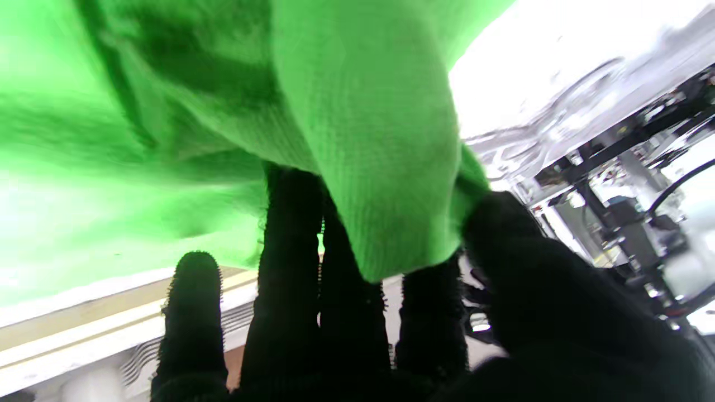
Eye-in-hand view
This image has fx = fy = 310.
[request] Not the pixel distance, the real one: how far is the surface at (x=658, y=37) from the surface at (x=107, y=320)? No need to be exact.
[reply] The distance is about 50 centimetres.
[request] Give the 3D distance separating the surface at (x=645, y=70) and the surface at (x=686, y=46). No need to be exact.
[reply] Roughly 5 centimetres in a straight line.
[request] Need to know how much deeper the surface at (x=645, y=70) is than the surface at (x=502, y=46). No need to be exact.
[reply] 18 centimetres behind.
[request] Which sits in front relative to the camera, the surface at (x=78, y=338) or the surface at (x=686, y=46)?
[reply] The surface at (x=78, y=338), it seems.
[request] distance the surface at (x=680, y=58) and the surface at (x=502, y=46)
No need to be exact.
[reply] I get 42 centimetres.
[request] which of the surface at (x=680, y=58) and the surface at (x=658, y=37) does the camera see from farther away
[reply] The surface at (x=680, y=58) is the more distant one.
